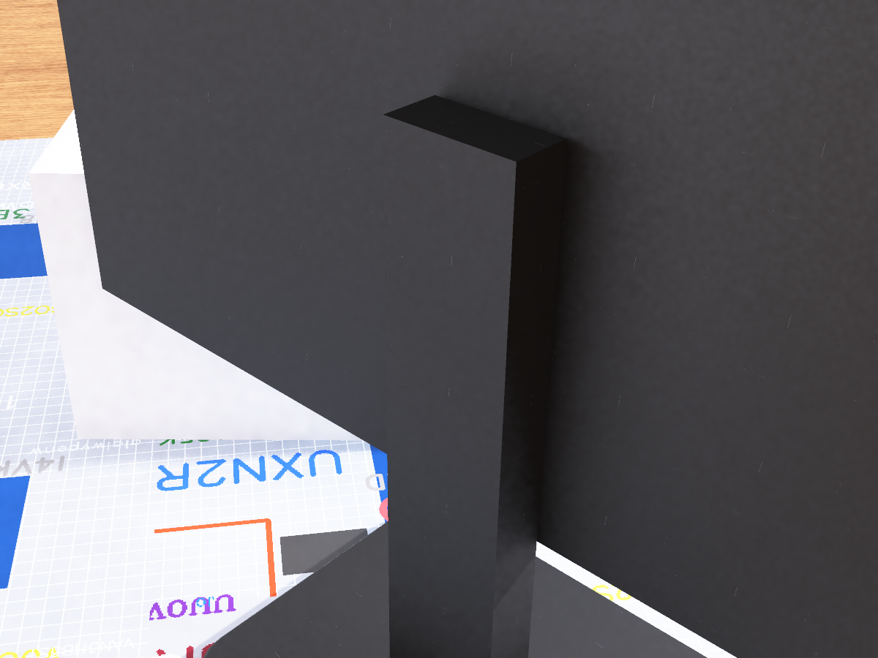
Give the range difference of the point at <42, 288> relative to the point at <264, 436>. (in centimeters) Number only.
15.2
Compute the depth of the point at <347, 601> in camera coordinates. (in centimeters) Number only.
56.4
The point at <780, 646> is how far from the point at <347, 601>? (in centimeters) Number only.
24.0
Checking: how far is the point at <780, 646> from my camera right now? (in centimeters) Number only.
38.4
Give me the range from the camera to the point at <628, 342>. (in centimeters) Number only.
37.8
Find the distance between the point at <380, 584> and the camera. (in centimeters) Number only.
57.4
Where along the depth axis is the point at <595, 483>, counting from the camera? (in centimeters) Number only.
41.4
